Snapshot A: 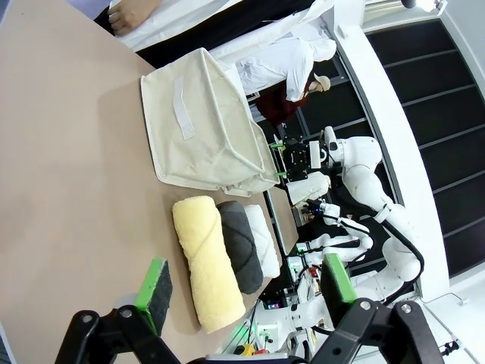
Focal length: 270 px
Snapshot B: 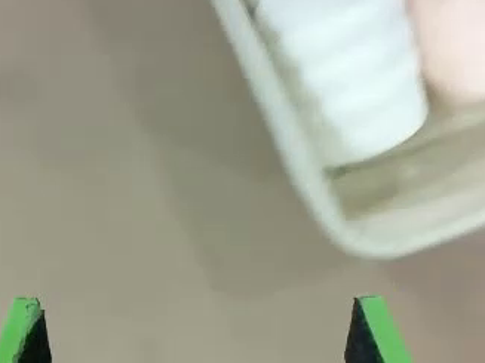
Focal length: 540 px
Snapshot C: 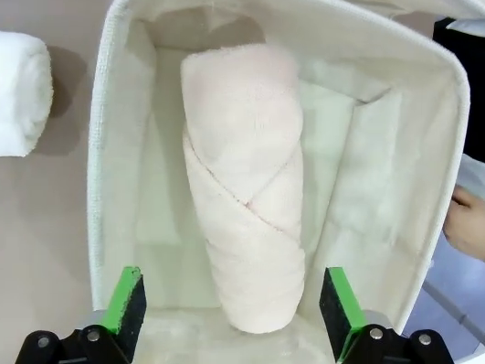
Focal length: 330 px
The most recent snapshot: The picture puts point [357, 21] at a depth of 154 mm.
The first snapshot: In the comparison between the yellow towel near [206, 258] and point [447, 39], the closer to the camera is the yellow towel near [206, 258].
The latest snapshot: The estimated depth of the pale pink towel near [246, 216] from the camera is 211 mm.
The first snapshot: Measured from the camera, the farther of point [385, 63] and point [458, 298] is point [385, 63].
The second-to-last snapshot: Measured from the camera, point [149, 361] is 377 mm away.
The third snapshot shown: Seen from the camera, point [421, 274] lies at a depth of 217 mm.
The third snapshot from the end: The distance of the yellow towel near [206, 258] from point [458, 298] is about 4375 mm.
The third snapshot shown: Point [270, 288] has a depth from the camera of 236 mm.
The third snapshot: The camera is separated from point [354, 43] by 187 mm.
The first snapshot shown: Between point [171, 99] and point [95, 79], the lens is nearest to point [95, 79].
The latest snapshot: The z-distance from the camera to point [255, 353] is 268 mm.
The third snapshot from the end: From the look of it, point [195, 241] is 418 mm from the camera.
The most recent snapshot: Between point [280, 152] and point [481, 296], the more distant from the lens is point [481, 296].
